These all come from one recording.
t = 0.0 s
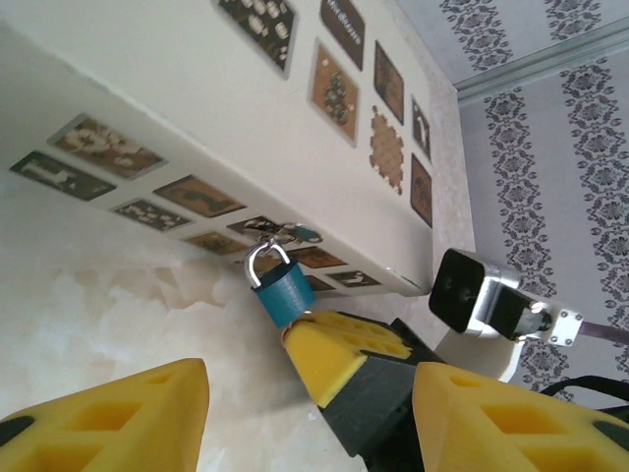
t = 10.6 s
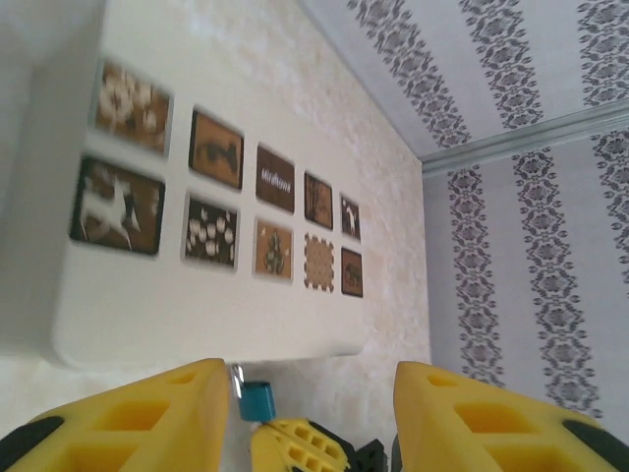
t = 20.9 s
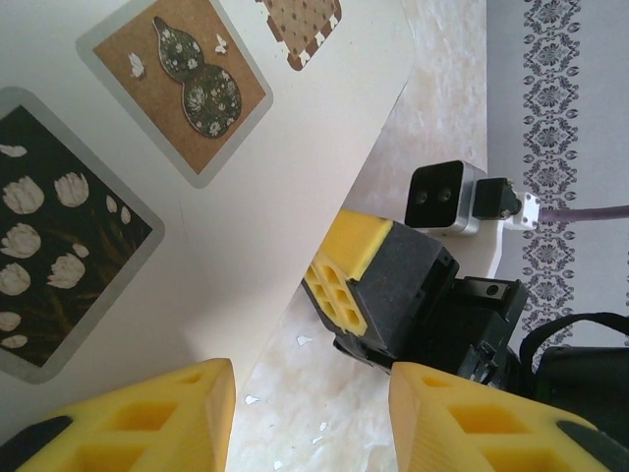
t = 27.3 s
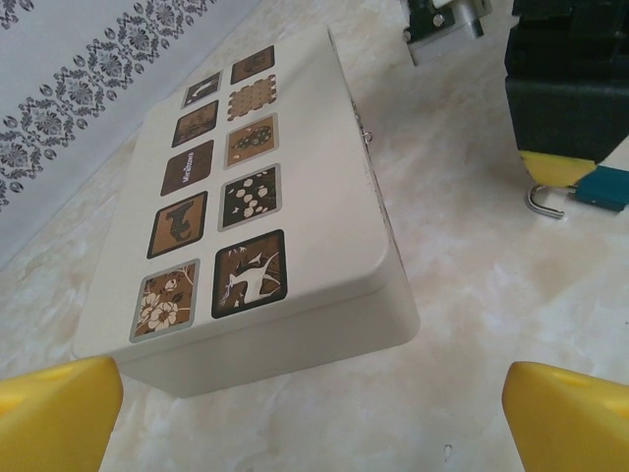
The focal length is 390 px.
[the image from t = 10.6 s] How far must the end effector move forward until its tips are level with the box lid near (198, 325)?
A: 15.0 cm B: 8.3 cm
B: 8.3 cm
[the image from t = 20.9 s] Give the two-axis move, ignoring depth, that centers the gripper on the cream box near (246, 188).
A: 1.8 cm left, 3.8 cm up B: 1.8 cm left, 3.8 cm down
A: 1.8 cm left, 3.8 cm up
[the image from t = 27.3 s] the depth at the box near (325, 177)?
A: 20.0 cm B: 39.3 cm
A: 20.0 cm
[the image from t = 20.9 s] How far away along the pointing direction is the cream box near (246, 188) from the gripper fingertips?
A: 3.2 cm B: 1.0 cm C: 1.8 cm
A: 3.2 cm
